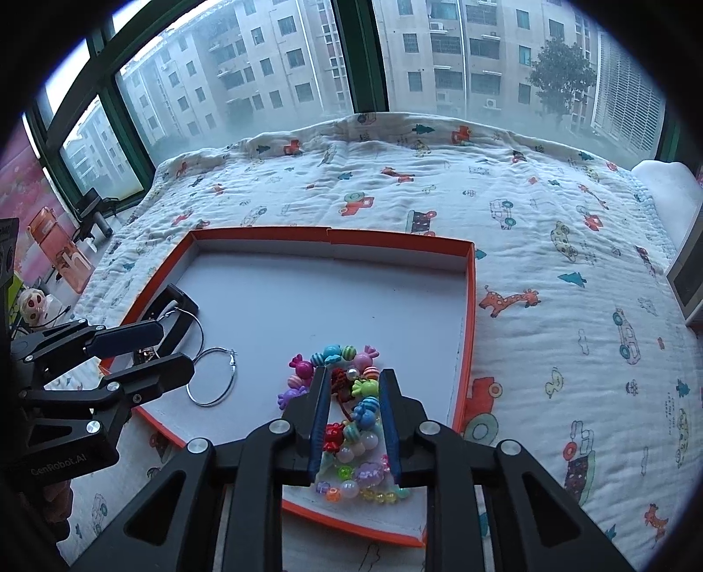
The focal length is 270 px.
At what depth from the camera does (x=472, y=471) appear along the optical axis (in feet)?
0.194

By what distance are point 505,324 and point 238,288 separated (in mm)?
224

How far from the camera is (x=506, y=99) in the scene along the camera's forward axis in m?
0.283

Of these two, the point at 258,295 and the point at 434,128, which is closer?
the point at 258,295

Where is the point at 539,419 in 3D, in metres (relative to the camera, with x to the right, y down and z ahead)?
(0.114, 0.070, 0.125)

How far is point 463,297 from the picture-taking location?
185mm

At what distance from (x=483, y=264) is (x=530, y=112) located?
342 millimetres

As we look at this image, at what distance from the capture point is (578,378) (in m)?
0.132

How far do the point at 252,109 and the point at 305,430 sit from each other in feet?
1.787

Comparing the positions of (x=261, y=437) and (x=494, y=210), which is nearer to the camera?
(x=261, y=437)

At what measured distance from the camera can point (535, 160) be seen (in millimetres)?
284

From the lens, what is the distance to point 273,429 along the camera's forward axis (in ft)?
0.248

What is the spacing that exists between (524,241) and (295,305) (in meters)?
0.214

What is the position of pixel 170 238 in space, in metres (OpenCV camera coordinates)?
(-0.271, -0.098, 0.328)

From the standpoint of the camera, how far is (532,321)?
0.165m

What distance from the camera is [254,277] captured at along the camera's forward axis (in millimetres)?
238

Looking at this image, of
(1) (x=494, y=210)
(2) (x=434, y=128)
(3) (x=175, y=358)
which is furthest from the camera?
(2) (x=434, y=128)
